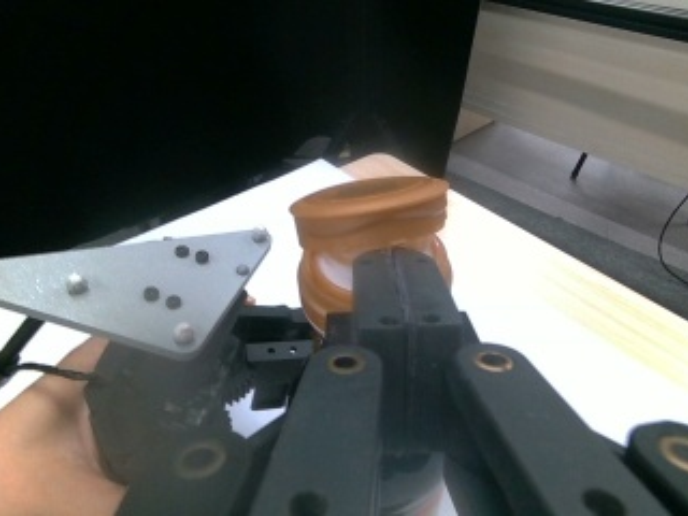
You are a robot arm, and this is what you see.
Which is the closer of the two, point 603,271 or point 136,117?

point 136,117

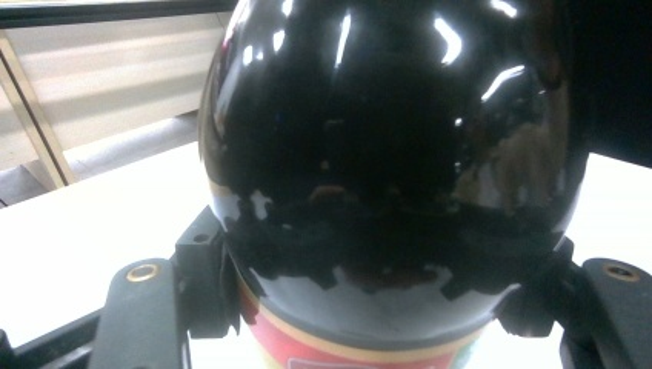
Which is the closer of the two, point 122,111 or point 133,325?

point 133,325

